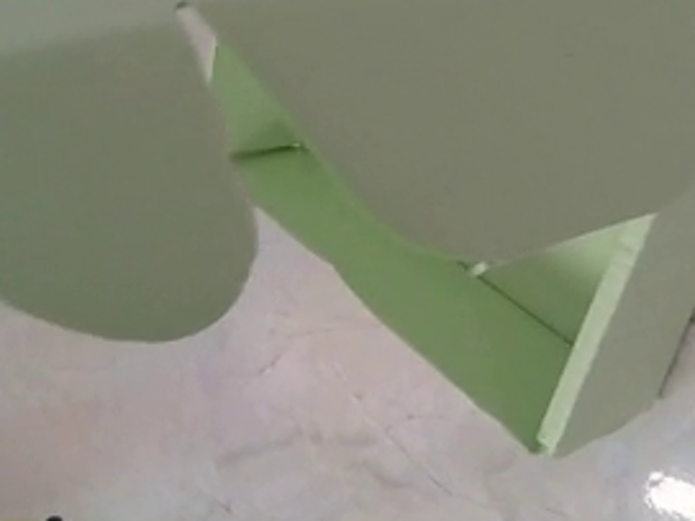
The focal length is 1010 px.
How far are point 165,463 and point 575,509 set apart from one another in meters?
0.229

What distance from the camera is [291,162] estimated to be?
1.014 ft

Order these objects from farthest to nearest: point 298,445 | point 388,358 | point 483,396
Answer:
point 298,445 → point 388,358 → point 483,396

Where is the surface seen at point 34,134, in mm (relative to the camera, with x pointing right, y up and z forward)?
(-29, 12, 93)

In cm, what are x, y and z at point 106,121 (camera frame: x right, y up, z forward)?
(-2.3, 1.3, 9.6)

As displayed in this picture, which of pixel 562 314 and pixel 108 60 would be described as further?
pixel 562 314

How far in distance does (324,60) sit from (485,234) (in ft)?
0.090

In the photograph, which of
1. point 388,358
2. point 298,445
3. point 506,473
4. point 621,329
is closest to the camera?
point 621,329

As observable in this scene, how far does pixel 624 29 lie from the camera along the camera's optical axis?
138mm

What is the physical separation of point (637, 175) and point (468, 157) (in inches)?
1.10

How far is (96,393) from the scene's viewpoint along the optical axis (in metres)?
0.493

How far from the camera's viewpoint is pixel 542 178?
0.123 metres

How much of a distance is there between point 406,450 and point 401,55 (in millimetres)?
215

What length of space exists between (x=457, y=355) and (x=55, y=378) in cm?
33.6

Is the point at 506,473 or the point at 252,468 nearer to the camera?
the point at 506,473

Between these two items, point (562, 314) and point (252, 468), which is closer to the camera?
point (562, 314)

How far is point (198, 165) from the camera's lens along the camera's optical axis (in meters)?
0.097

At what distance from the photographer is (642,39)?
0.458 ft

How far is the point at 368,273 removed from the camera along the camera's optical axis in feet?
0.884

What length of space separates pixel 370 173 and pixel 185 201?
24 mm

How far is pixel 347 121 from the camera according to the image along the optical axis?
112 mm

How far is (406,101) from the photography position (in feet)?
0.383

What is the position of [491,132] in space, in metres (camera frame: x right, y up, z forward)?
(0.017, 0.016, 0.121)
